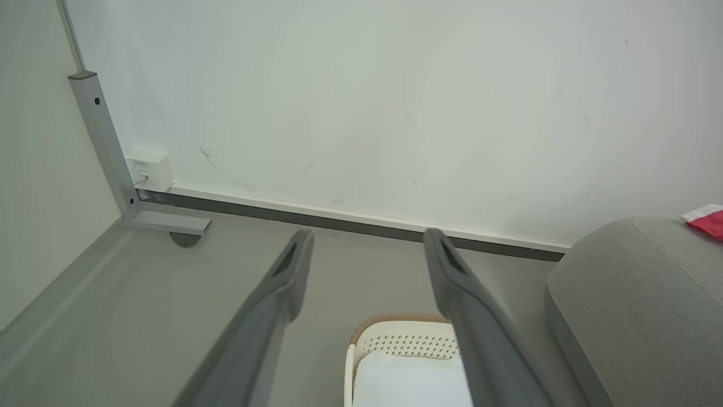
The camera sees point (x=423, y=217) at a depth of 80.3 cm.
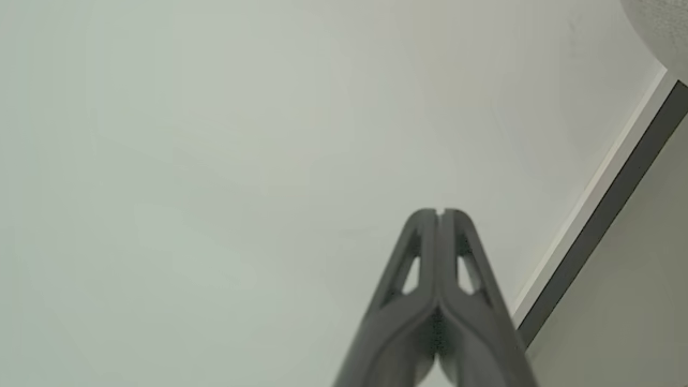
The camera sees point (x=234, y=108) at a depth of 67.2 cm.
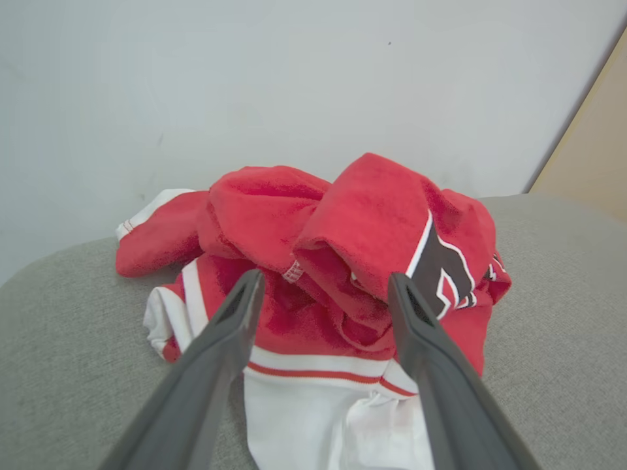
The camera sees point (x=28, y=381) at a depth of 17.4 cm.
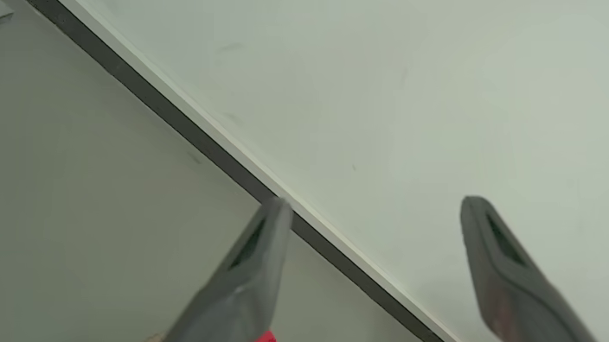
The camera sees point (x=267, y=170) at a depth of 78.3 cm.
